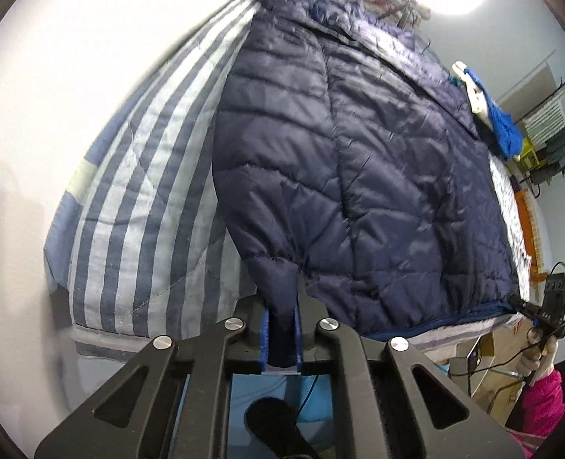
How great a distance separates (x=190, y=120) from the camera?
158mm

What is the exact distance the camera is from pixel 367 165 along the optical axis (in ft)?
0.63

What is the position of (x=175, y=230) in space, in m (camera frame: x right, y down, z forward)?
(-0.066, 0.001, 0.132)

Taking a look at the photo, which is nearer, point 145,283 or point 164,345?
point 164,345

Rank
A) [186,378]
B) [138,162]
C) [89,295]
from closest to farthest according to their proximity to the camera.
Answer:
[186,378] → [89,295] → [138,162]

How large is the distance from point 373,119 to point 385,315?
198 millimetres

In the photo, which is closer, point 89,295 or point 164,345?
point 164,345

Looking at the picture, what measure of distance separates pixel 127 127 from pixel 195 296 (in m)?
0.14

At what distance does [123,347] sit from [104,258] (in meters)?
0.06

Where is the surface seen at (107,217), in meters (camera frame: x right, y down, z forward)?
(-0.109, -0.007, 0.114)

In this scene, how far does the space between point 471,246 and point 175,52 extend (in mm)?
425

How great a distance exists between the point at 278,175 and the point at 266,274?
0.07 metres

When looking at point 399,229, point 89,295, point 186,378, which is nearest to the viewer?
point 186,378

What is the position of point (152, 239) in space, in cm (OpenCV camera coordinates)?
(-8.0, 0.6, 12.5)

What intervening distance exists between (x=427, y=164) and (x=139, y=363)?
0.29 m

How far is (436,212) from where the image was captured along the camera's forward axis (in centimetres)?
20.8

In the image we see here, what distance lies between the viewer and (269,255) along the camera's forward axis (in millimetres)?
116

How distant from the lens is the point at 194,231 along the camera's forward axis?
0.14m

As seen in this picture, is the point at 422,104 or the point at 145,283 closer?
the point at 145,283

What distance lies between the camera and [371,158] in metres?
0.20

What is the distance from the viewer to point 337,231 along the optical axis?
6.33 inches

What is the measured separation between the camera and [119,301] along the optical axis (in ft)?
0.36

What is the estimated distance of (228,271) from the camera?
0.435 ft
